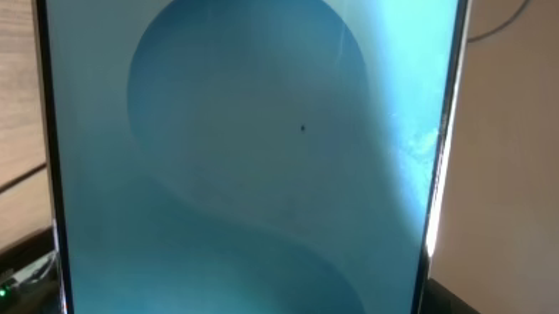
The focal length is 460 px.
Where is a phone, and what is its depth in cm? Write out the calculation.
Position in the image: (250, 4)
Opposite edges: (47, 139), (447, 139)
Size in pixels = 447 - 47 = 400 px
Physical size ≈ 6.9 cm
Depth = focal length × physical size / size in pixels = 460 × 6.9 / 400 = 7.9 cm
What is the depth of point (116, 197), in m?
0.083
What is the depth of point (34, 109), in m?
0.268
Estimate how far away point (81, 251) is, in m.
0.086
